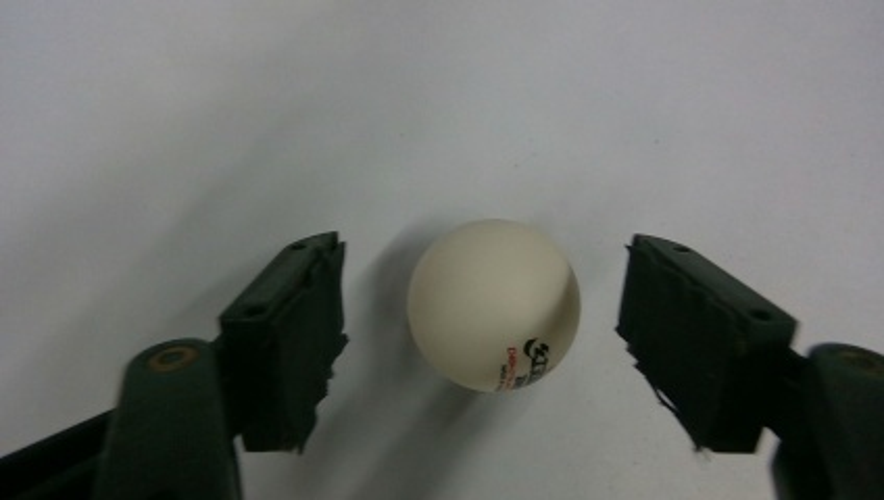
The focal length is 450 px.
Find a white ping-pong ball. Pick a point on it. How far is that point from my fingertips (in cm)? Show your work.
Where the fingertips would meet: pixel (480, 280), depth ≈ 11.4 cm
White ping-pong ball: pixel (493, 288), depth ≈ 9.0 cm
Forward = object depth − fingertip depth = 9.0 − 11.4 = -2.4 cm
Right of the fingertips ≈ 0.1 cm
Down from the fingertips ≈ 0.0 cm
Straight-line distance = √(forward² + right² + down²) = √((-2.4)² + 0.1² + 0.0²) = 2.4 cm
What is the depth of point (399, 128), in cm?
13.1
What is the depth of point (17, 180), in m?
0.116
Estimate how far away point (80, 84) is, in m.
0.121
